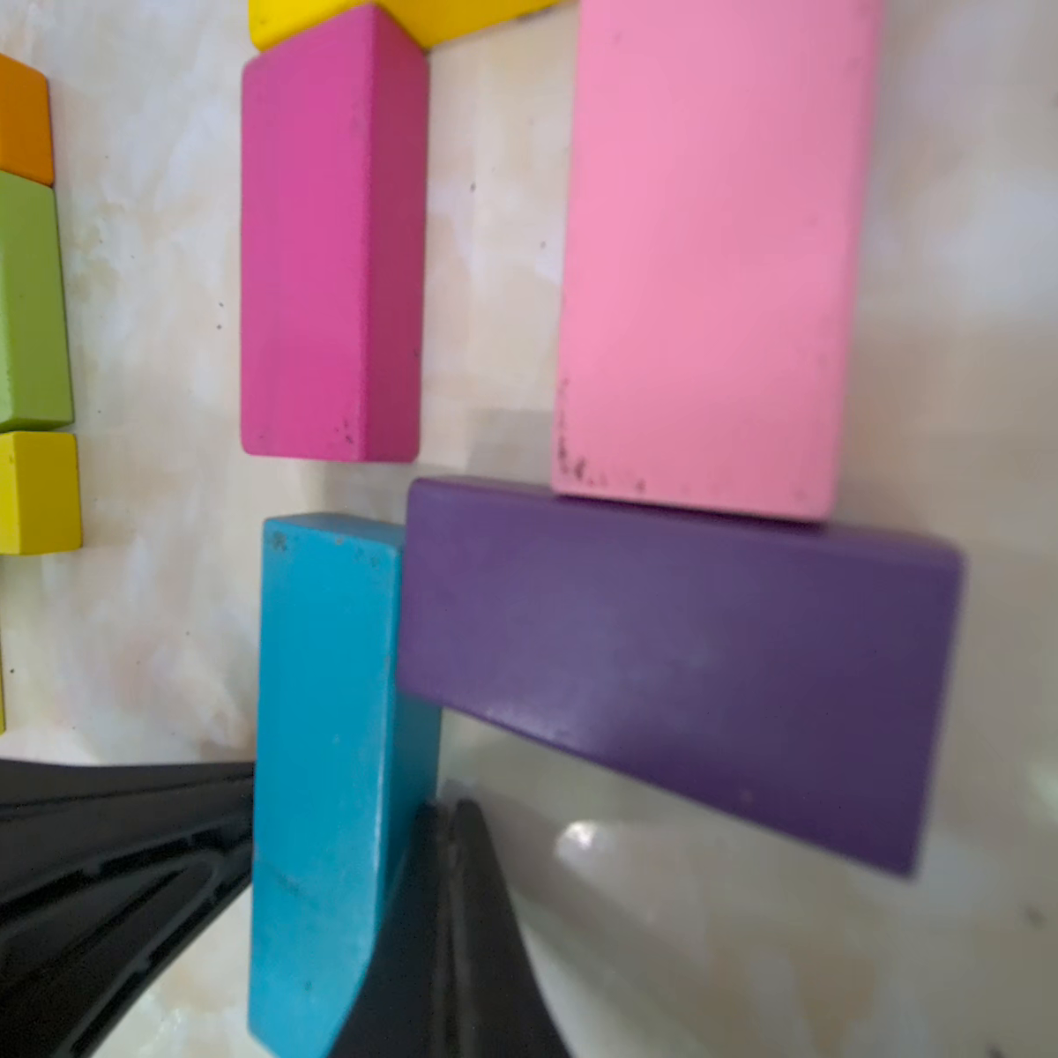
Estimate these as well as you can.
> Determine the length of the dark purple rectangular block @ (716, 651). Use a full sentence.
The physical length of the dark purple rectangular block @ (716, 651) comes to roughly 59 millimetres.
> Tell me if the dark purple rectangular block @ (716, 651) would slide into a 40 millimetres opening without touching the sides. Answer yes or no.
yes
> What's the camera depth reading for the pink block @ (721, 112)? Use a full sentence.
The camera is separated from the pink block @ (721, 112) by 59 millimetres.
